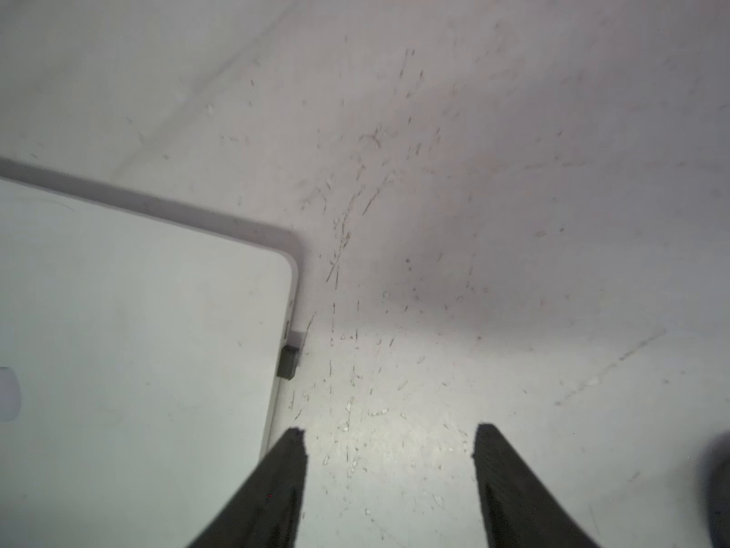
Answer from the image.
* **viewer distance to the wireless mouse receiver at (288,362):** 153 mm
* **estimated depth of the closed laptop at (121,333):** 166 mm
* **measured depth of point (729,48):** 113 mm
* **Euclidean the closed laptop at (121,333)–point (241,478):** 91 mm
* **point (695,390) to the wireless mouse receiver at (288,362) straight line:** 183 mm
